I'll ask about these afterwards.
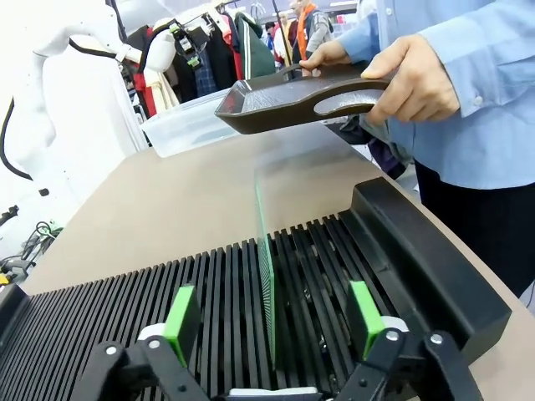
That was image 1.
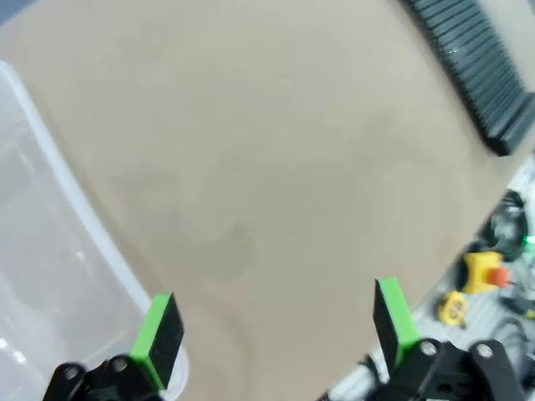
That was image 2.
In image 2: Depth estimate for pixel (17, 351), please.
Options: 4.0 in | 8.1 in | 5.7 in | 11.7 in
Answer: 11.7 in
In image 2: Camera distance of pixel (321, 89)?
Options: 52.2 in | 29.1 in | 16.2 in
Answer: 16.2 in
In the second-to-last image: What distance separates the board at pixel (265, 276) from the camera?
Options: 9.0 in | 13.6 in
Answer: 9.0 in
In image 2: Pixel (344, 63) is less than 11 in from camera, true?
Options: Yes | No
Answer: No
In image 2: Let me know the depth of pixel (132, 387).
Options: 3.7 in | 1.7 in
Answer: 3.7 in
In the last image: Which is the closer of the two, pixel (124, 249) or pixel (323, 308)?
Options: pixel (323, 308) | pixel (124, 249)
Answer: pixel (124, 249)
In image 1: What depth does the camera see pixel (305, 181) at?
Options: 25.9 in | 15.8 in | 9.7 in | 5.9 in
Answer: 15.8 in
